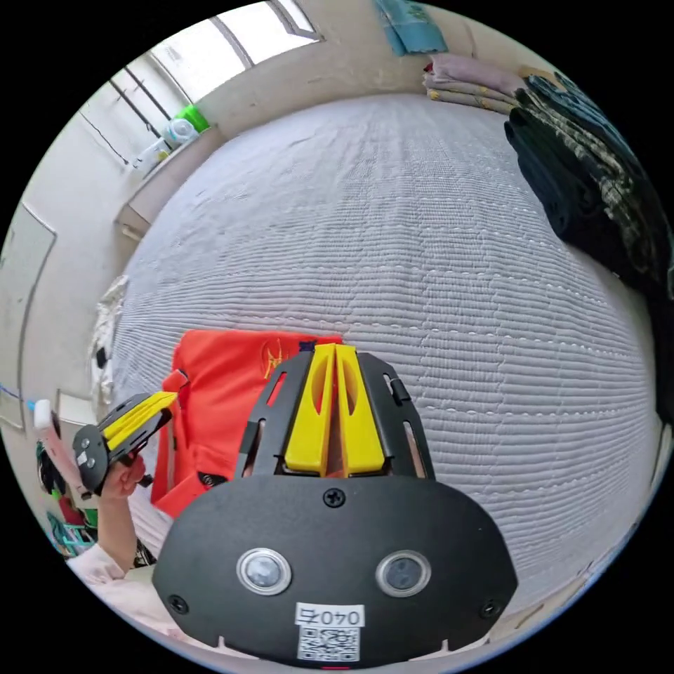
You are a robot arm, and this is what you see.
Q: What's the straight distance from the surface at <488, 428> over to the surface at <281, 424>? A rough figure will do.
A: Around 16cm.
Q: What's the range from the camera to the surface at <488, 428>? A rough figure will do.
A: About 12cm.
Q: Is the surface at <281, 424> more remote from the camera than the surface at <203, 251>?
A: no
